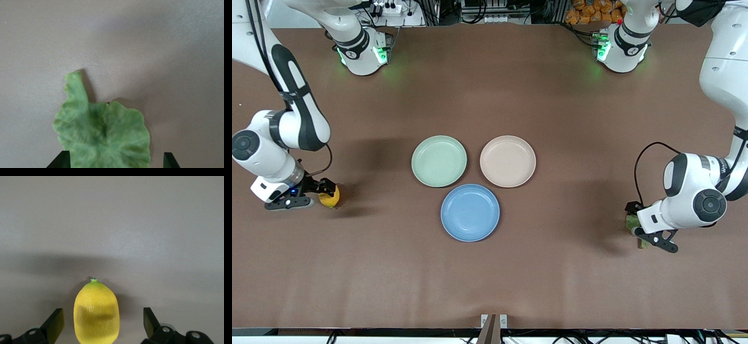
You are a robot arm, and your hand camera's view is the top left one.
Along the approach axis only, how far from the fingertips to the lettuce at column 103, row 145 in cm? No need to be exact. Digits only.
2
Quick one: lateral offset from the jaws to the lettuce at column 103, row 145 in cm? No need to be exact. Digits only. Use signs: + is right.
-2
